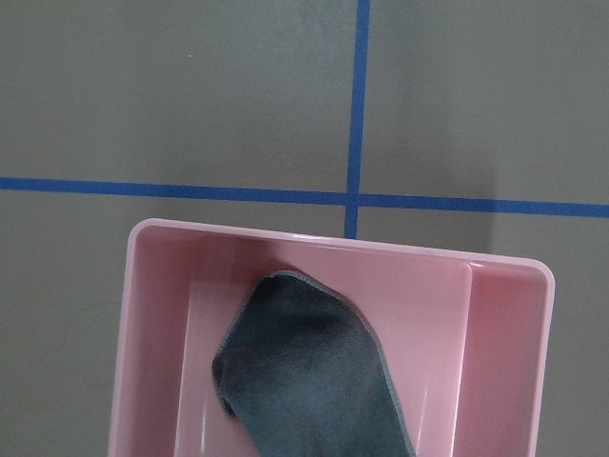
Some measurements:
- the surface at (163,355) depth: 318 millimeters.
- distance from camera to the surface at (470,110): 348 millimeters.
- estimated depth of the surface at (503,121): 347 millimeters.
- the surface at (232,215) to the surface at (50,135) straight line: 165 millimeters.
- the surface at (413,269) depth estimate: 350 millimeters.
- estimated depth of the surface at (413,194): 351 millimeters.
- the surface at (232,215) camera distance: 358 millimeters.
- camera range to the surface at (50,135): 363 millimeters.
